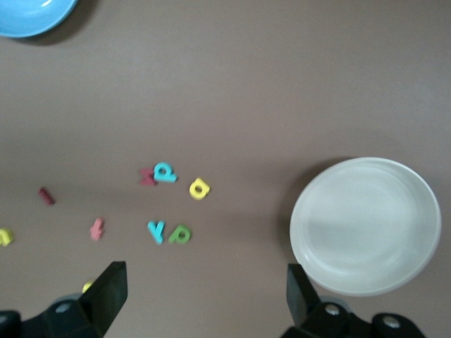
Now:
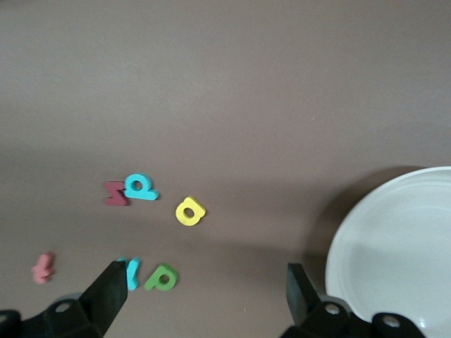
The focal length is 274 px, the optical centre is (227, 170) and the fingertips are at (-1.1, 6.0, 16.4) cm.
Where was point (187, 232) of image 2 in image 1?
[197, 202]
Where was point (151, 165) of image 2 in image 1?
[172, 156]
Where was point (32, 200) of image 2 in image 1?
[88, 181]
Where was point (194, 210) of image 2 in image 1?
[202, 187]
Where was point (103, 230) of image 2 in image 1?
[139, 202]
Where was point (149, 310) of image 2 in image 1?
[172, 256]
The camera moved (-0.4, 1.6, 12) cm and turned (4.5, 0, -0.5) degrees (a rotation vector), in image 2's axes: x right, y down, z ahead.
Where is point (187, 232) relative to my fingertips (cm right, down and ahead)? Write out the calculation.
Same point in image 1: (197, 202)
Lens distortion: small
With the camera's turn undone = (197, 202) rotated by (-4.5, 0, 0.5) degrees = (196, 224)
Disparity in x = 196 - 187 = 9 px, too small to triangulate
Estimated depth ≈ 27.8 cm
Right of the camera = (x - centre x) · depth / focal length = (187 - 227) · 27.8 / 274 = -4.1 cm
Down from the camera = (y - centre y) · depth / focal length = (232 - 170) · 27.8 / 274 = 6.3 cm
From the fingertips = (right, down, depth) - fingertips = (-4.1, 6.3, 27.8) - (-1.1, 6.0, 16.4) = (-3.0, 0.3, 11.4) cm
Would the fingertips close on that exact spot? no
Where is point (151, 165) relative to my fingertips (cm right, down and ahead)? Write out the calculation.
Same point in image 1: (172, 156)
Lens distortion: small
With the camera's turn undone = (172, 156) rotated by (-4.5, 0, 0.5) degrees = (172, 177)
Disparity in x = 172 - 151 = 21 px
Pixels from centre = 172 - 227 = -55 px
Depth = (focal length · move right - pixels from centre · move ahead) / disparity = (274 · (-0.4) - (-55) · 12) / 21 = (-109.6 - (-660)) / 21 = 550.4 / 21 = 26.2 cm
Right of the camera = (x - centre x) · depth / focal length = (151 - 227) · 26.2 / 274 = -7.3 cm
Down from the camera = (y - centre y) · depth / focal length = (165 - 170) · 26.2 / 274 = -0.5 cm
From the fingertips = (right, down, depth) - fingertips = (-7.3, -0.5, 26.2) - (-1.1, 6.0, 16.4) = (-6.2, -6.5, 9.8) cm
Would the fingertips close on that exact spot? no
